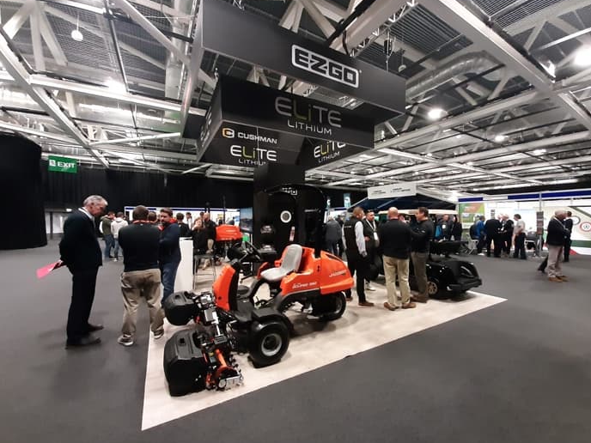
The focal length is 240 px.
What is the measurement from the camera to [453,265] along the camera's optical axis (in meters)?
4.55

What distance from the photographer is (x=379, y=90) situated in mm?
2698

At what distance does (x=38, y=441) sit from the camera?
5.19ft

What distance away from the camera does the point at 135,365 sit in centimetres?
245

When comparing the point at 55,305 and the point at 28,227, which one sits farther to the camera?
the point at 28,227

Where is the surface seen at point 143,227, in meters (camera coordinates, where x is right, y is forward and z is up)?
(-1.74, 2.80, -0.07)

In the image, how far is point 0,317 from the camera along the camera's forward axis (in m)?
3.50

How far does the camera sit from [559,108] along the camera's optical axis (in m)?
6.21

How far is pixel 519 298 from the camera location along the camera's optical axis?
15.0 feet

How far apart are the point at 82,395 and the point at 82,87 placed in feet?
17.0

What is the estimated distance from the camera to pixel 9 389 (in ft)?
6.80

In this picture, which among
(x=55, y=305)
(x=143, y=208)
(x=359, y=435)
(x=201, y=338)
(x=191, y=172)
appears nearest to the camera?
(x=359, y=435)

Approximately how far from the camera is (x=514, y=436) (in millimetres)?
1653

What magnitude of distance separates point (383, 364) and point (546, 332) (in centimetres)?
244

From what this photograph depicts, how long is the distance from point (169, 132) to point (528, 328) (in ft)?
30.9

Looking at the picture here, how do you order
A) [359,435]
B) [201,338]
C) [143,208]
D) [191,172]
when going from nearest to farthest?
[359,435] < [201,338] < [143,208] < [191,172]

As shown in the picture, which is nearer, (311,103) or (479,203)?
(311,103)

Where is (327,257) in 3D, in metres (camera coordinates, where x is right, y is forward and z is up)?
(0.42, 3.24, -0.47)

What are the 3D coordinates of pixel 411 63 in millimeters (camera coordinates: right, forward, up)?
(2051, 4312, 2822)

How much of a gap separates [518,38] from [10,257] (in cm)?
1470

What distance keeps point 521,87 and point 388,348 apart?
19.0 ft

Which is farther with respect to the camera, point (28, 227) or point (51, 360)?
point (28, 227)

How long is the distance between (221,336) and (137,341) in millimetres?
1437
